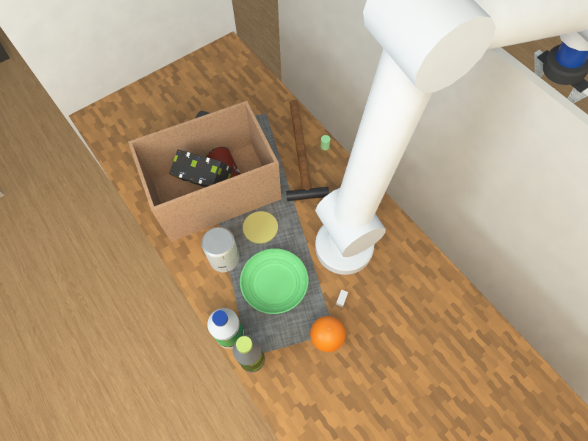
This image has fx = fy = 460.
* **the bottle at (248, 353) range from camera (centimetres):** 88
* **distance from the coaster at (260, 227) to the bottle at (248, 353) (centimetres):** 37
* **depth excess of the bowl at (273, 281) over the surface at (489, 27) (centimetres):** 57
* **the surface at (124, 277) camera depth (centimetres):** 189
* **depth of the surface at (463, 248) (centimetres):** 141
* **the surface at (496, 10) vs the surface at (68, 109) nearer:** surface at (496, 10)
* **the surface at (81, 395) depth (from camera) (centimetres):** 169
